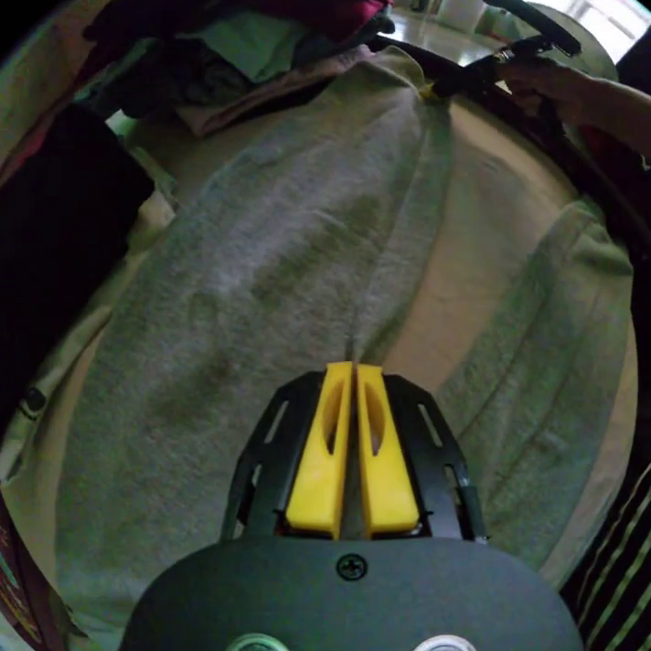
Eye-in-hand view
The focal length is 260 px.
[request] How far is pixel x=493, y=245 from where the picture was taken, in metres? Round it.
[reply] The depth is 0.18 metres.
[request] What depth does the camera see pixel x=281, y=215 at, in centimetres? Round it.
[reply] The depth is 19 centimetres.
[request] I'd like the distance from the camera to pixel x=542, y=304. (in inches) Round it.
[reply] It's 7 inches away.
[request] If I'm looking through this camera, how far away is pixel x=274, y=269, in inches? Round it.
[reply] 7 inches, roughly.
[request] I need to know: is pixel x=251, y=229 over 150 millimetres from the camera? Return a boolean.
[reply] true
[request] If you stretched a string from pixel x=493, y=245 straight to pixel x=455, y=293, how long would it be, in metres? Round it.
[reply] Roughly 0.07 metres in a straight line.
